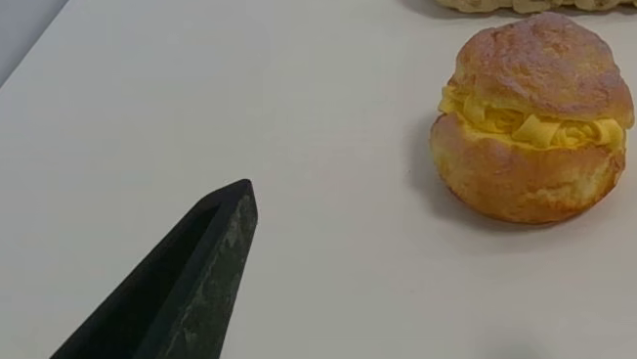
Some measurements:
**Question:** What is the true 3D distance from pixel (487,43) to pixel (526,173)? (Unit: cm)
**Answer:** 5.2 centimetres

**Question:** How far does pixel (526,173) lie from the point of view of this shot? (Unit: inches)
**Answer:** 8.1 inches

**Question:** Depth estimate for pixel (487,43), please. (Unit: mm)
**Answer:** 225 millimetres

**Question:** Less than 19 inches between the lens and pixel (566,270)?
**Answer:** yes

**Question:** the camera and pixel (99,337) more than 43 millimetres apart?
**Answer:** yes

